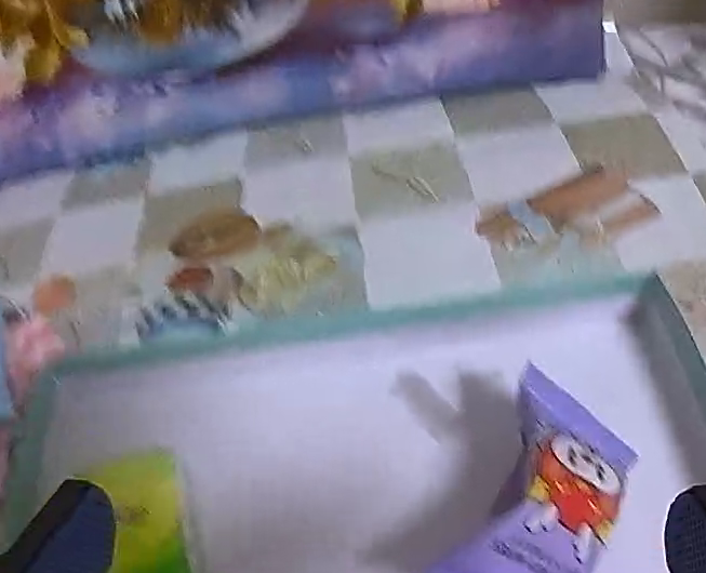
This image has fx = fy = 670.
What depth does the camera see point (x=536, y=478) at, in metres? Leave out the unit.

0.208

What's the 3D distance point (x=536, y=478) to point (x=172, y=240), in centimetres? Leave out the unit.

25.8

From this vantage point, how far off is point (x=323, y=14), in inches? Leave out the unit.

16.0

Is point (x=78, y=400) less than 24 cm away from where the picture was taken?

nope

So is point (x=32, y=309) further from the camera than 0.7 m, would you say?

nope

